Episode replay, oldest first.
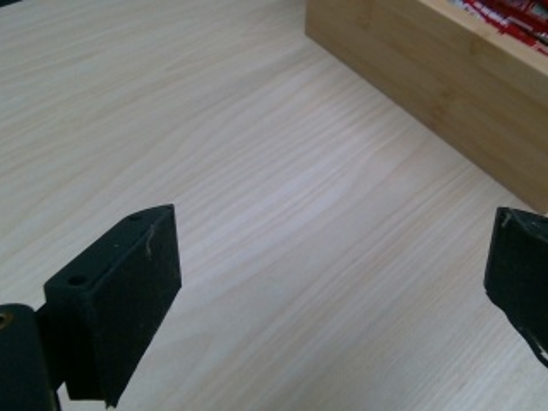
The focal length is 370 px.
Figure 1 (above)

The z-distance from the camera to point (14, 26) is 334 millimeters.
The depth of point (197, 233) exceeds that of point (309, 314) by 28 millimeters.
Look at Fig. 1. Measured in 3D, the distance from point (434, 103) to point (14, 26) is 352 millimeters.
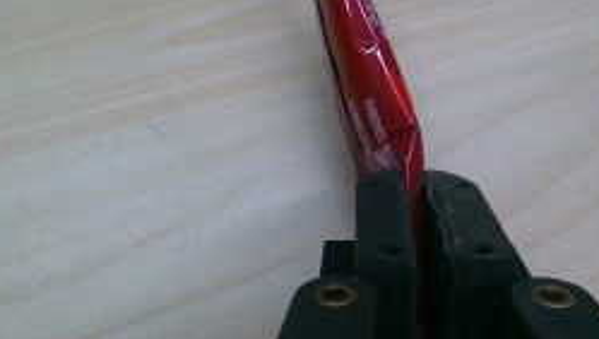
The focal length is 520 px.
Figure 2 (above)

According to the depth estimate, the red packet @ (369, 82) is 106 millimeters from the camera.
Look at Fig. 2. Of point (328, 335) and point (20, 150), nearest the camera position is point (328, 335).
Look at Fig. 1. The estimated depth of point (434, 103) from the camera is 238 millimeters.
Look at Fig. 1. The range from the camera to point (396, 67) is 250 millimeters.
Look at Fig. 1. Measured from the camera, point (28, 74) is 298 millimeters away.
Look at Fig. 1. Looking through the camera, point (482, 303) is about 185 millimeters away.
